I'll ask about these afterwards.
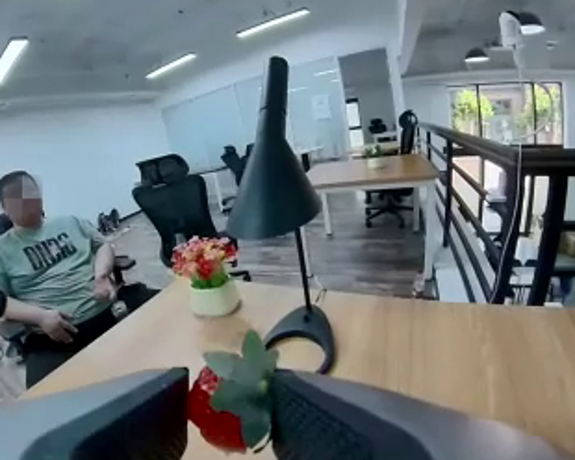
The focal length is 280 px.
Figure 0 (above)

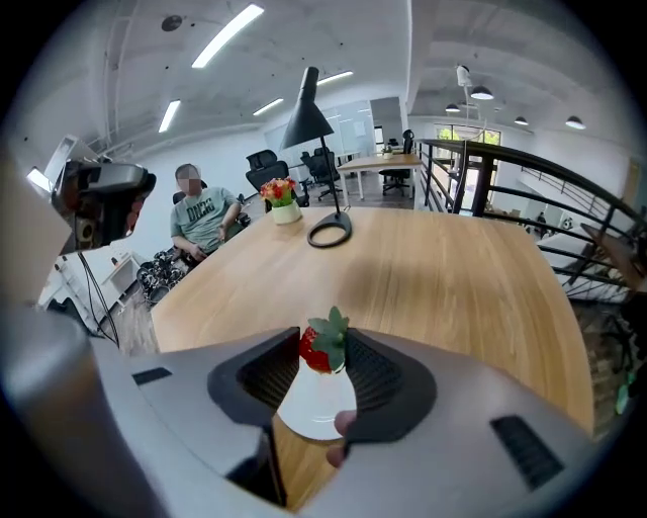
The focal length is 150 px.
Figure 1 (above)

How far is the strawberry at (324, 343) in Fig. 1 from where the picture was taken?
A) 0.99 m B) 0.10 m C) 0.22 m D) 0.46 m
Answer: B) 0.10 m
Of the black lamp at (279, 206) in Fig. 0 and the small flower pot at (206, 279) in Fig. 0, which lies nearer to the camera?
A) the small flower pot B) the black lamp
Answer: B) the black lamp
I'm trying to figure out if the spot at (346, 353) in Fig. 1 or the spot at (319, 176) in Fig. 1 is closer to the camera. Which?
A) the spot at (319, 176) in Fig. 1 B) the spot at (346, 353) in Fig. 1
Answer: B) the spot at (346, 353) in Fig. 1
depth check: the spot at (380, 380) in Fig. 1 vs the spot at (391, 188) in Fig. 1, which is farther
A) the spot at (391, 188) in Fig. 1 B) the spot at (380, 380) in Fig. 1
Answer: A) the spot at (391, 188) in Fig. 1
